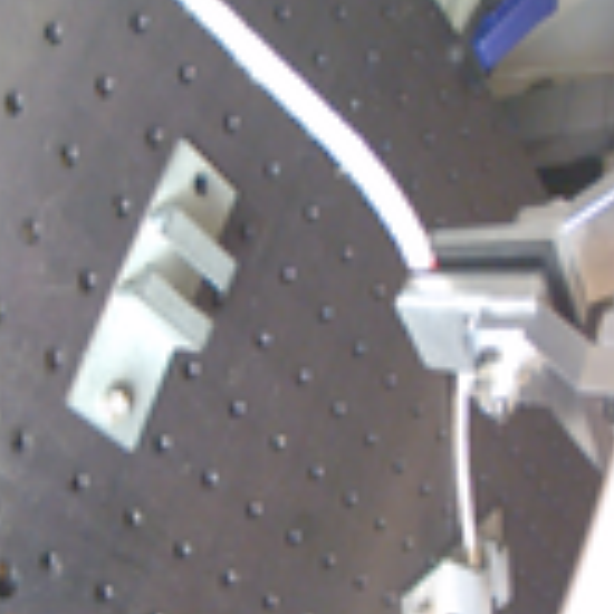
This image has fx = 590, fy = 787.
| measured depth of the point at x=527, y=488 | 38.4 centimetres |
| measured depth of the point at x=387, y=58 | 29.9 centimetres |
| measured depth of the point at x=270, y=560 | 25.8 centimetres |
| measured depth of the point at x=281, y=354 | 26.1 centimetres |
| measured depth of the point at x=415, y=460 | 31.4 centimetres |
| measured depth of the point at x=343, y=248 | 28.1 centimetres |
